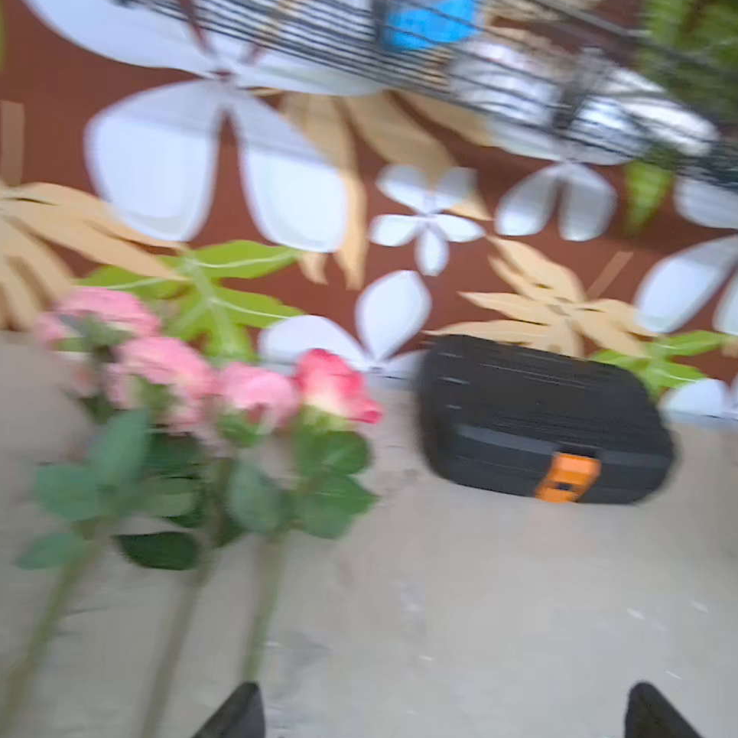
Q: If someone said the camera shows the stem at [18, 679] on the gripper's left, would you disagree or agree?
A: agree
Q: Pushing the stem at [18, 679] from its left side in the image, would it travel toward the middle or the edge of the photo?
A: the middle
